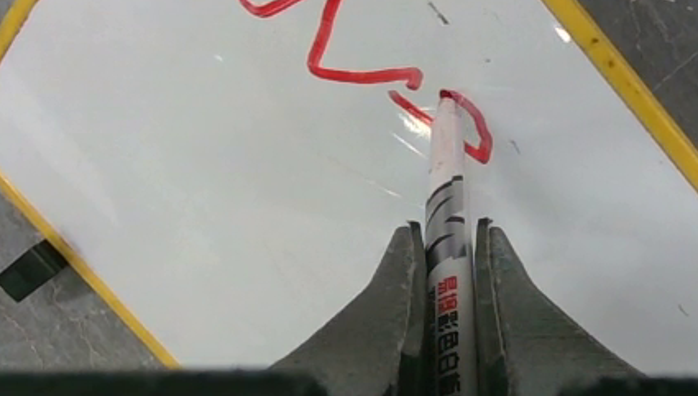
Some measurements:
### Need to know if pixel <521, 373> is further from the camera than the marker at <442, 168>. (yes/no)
No.

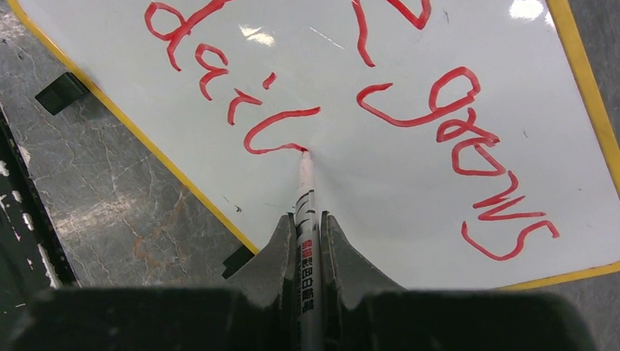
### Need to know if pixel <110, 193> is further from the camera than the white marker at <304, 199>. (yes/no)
Yes.

